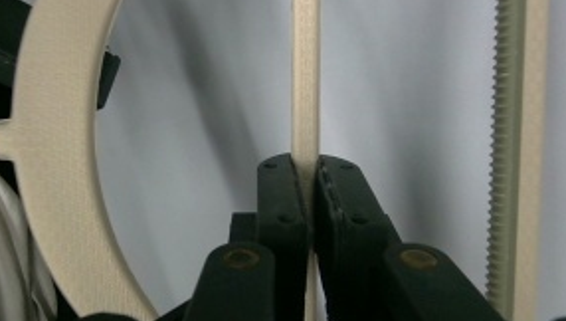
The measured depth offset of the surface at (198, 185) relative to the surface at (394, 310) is 10.6 centimeters.
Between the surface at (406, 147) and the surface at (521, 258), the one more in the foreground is the surface at (521, 258).
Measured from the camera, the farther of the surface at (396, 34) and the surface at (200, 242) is the surface at (200, 242).
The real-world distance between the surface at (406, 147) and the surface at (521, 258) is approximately 6.5 centimeters.
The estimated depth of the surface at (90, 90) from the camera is 8.5 centimeters.
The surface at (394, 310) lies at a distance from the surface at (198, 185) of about 11.8 centimeters.
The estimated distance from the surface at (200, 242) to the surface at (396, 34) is 10.7 centimeters.
